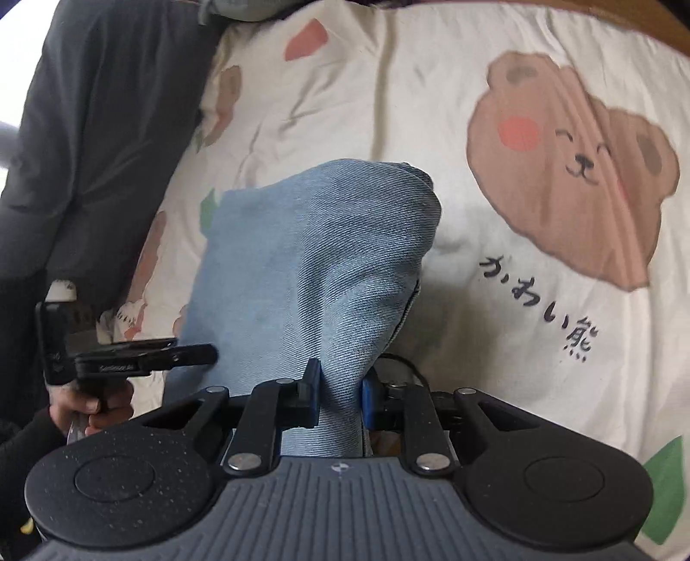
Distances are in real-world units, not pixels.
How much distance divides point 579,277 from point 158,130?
0.64m

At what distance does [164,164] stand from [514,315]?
61.6cm

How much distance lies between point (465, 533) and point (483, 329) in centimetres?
17.9

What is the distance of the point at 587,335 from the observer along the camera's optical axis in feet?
0.52

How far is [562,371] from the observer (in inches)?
6.43

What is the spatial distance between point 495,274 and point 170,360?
0.26 meters

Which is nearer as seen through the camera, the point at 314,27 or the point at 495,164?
the point at 495,164

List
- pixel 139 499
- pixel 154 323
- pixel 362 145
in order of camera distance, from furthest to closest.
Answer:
1. pixel 154 323
2. pixel 362 145
3. pixel 139 499

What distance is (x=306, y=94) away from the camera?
342mm

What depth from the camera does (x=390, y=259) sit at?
0.11 m

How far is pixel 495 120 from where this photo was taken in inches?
8.54

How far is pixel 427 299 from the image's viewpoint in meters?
0.23

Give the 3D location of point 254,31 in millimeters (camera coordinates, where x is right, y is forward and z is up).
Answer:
(-149, 396, 441)

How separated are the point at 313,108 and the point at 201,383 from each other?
12.72 inches

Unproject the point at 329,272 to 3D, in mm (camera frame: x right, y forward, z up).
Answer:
(-5, 124, 8)

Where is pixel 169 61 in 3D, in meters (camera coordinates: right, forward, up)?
(-0.300, 0.391, 0.401)

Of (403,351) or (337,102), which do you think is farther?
(337,102)

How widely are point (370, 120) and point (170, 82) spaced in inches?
15.98

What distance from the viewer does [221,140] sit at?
17.19 inches

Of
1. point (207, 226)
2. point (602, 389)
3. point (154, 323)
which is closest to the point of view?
point (602, 389)

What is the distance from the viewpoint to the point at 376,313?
0.11 m

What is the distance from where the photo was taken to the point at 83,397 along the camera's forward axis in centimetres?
22.4

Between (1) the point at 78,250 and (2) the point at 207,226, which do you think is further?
(1) the point at 78,250
